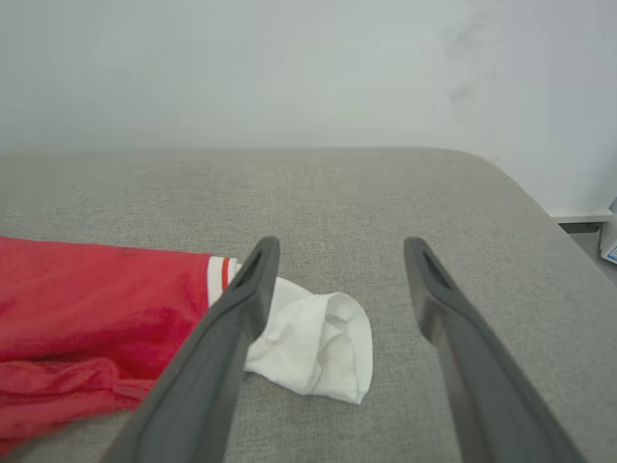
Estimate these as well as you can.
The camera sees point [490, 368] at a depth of 60 millimetres.
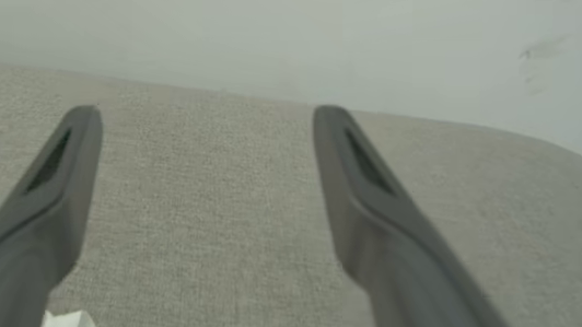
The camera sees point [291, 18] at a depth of 589 millimetres.
